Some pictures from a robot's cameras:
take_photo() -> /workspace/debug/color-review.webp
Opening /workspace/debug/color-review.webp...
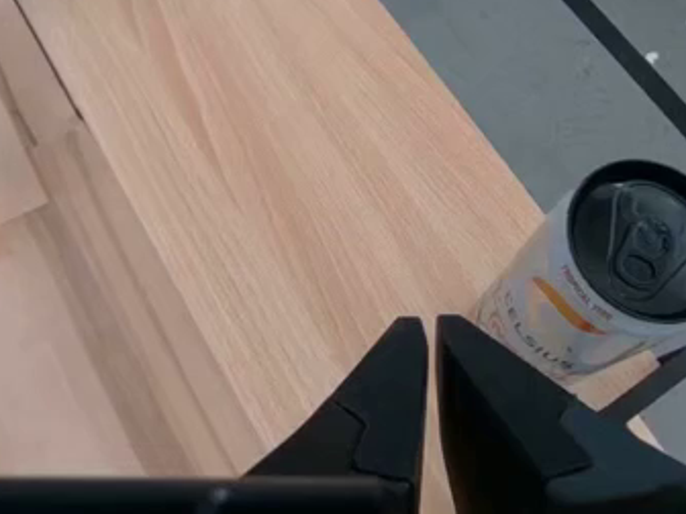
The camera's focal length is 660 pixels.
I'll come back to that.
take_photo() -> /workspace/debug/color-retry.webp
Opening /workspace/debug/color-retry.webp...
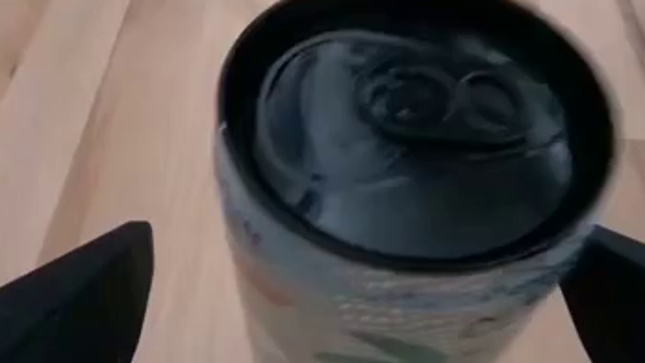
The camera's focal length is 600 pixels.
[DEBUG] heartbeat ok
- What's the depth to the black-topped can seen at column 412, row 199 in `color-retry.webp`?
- 7.6 cm
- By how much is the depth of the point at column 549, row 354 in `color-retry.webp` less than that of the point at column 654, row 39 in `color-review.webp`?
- 145.4 cm
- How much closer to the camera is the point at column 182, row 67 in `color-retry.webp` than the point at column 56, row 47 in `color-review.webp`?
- 9.2 cm
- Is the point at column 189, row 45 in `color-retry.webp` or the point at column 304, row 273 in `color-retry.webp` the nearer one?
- The point at column 304, row 273 in `color-retry.webp`
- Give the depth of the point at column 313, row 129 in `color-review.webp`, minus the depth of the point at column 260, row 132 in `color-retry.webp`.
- 30.4 cm
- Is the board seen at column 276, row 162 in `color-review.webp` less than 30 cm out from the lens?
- No
